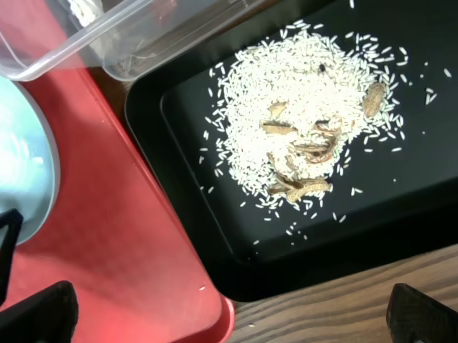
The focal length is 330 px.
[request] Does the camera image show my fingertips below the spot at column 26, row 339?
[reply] no
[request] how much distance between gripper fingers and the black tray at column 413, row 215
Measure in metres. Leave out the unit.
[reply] 0.207
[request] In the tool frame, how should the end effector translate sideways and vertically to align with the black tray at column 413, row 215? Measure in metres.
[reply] 0.138 right and 0.057 down
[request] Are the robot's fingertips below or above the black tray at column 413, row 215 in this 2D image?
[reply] below
